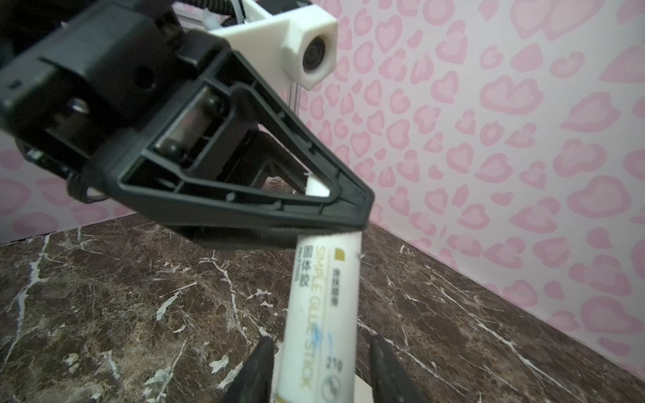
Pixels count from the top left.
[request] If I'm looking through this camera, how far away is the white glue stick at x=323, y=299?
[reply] Approximately 7.9 centimeters.
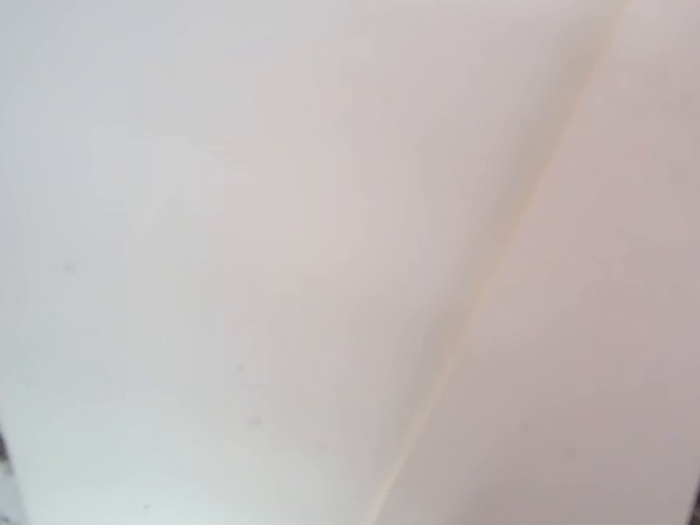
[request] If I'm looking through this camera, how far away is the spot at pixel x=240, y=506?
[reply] Approximately 8.9 centimeters.
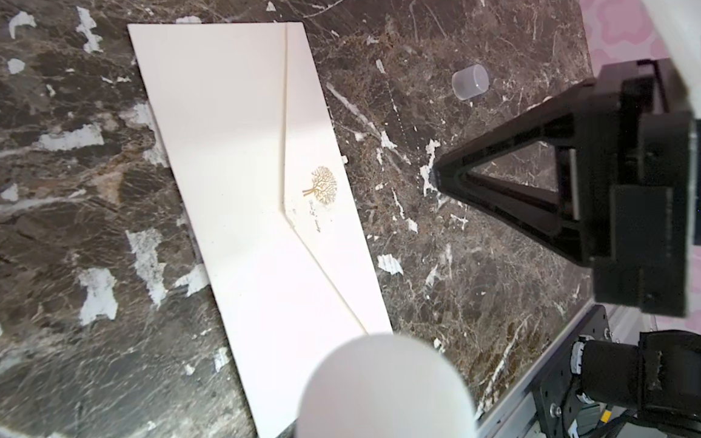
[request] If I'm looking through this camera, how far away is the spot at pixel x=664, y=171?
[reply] Approximately 11.6 centimeters.
